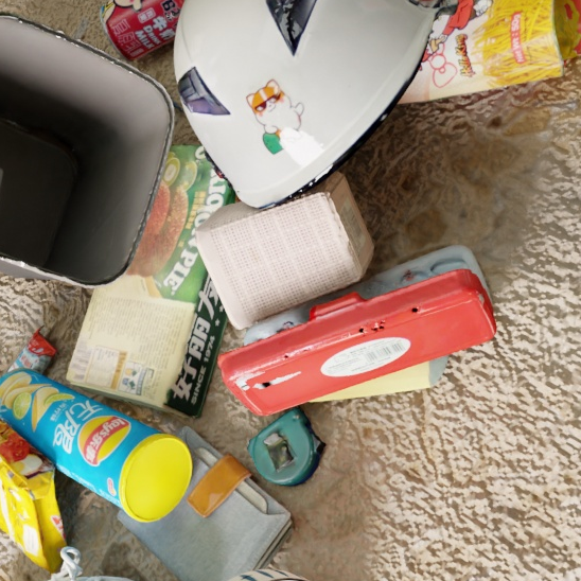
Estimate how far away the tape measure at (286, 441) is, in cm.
77.7
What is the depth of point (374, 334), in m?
0.69
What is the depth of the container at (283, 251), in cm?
77.5
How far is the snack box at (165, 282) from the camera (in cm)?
87.5
